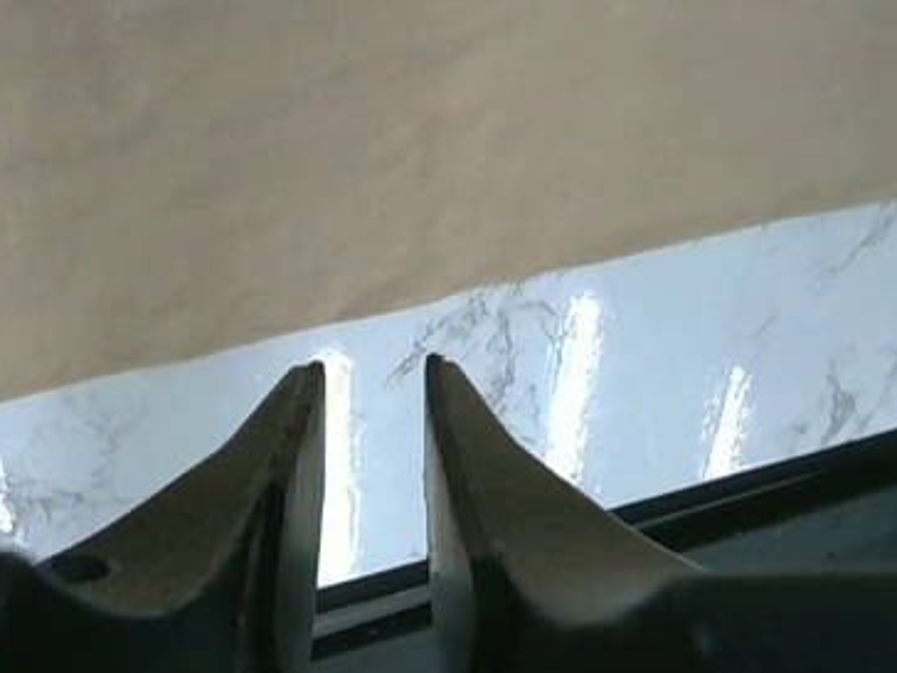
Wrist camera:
Relative to the gripper, is the tan cloth at (156, 11) on the left? Reply YES or NO.
YES.
Tell me the distance from the camera to the tan cloth at (156, 11). Use inches. Number only.
9.0
